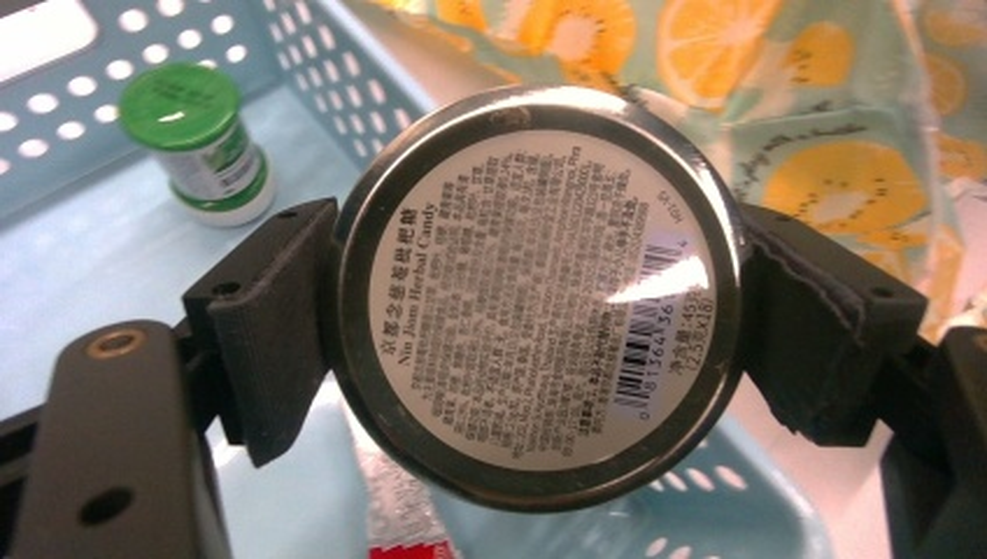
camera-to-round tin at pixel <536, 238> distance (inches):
3
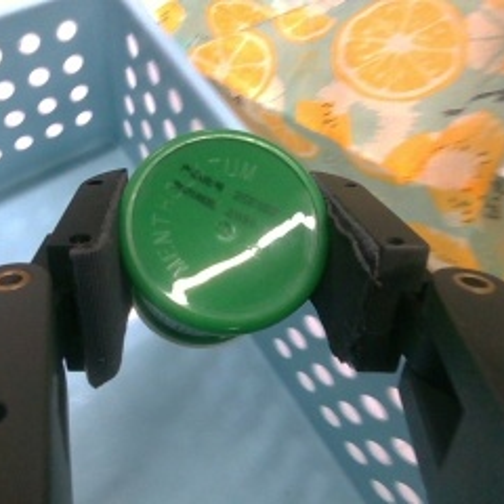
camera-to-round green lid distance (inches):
3
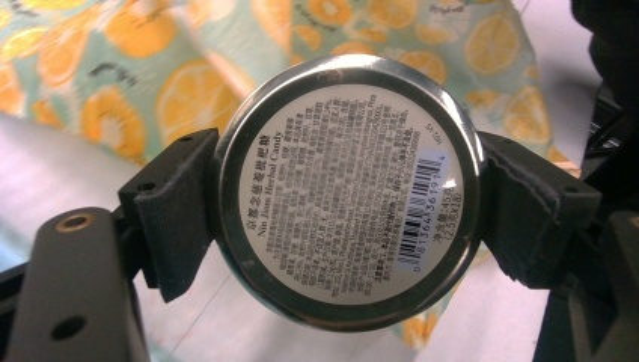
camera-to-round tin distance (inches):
3
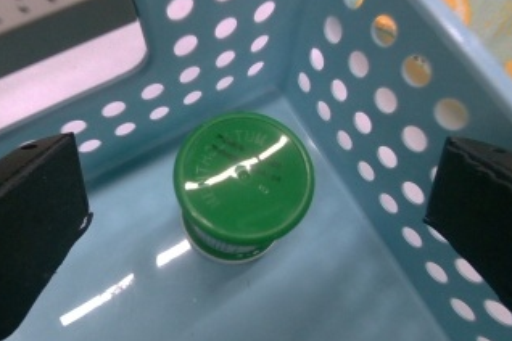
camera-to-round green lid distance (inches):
4
